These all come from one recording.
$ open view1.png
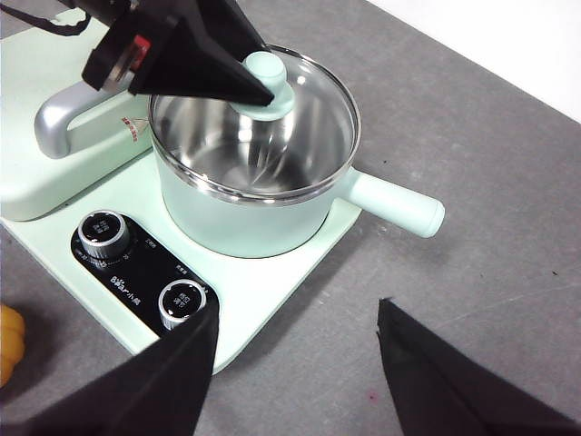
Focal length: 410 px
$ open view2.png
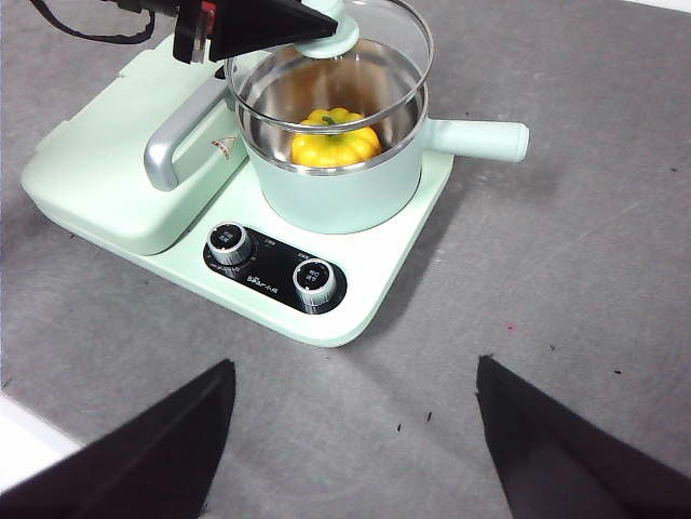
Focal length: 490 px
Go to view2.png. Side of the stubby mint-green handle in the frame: right.
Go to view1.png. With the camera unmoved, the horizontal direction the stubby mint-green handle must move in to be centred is left.
